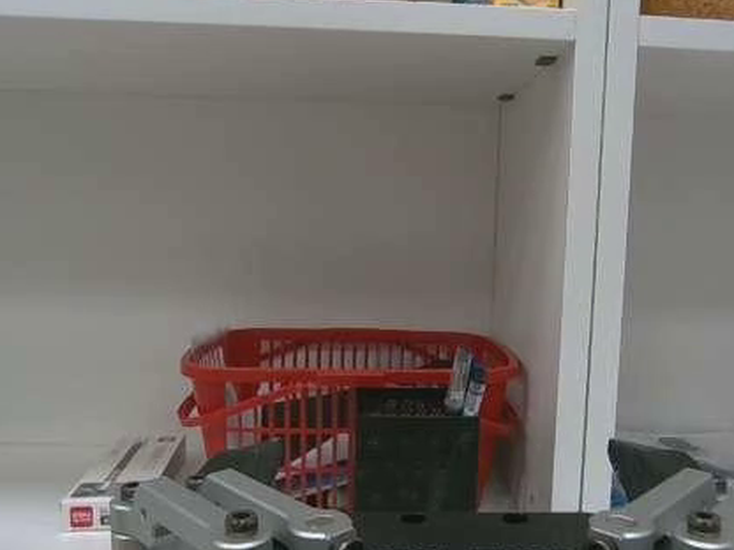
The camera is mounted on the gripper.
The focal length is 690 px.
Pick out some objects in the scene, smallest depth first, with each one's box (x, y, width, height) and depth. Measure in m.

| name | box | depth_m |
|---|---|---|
| black box | [356, 388, 124, 123] | 0.387 |
| red plastic basket | [178, 328, 344, 181] | 0.459 |
| white and red box | [60, 434, 125, 98] | 0.466 |

